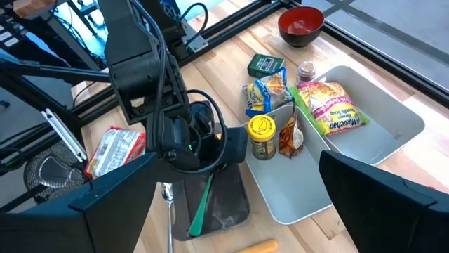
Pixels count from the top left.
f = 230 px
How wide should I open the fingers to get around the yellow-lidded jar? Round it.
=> 0.04 m
